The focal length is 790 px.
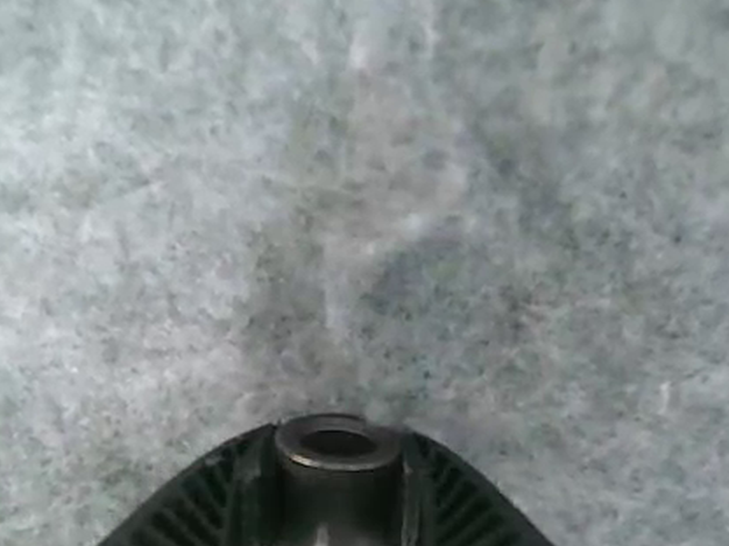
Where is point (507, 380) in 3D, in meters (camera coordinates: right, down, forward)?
(0.022, 0.017, 0.121)

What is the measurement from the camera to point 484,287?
119mm

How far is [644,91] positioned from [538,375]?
1.73 inches

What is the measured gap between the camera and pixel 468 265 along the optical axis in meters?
0.12

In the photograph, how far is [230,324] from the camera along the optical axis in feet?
0.40

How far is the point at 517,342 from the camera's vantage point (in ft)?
0.39

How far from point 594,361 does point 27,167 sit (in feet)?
0.30

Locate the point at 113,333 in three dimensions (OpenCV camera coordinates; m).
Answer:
(-0.039, 0.010, 0.125)

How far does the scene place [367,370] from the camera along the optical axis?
0.402 feet

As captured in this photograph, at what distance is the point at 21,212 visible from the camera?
4.82 inches

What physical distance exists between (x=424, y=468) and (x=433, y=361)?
17 millimetres

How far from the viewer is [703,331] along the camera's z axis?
118 millimetres

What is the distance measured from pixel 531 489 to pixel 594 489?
0.033 feet

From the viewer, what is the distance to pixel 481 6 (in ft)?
0.36

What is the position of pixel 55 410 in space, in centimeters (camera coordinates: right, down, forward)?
(-4.9, 2.2, 12.7)

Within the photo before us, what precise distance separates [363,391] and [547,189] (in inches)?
1.63

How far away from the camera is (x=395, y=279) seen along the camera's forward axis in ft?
0.39
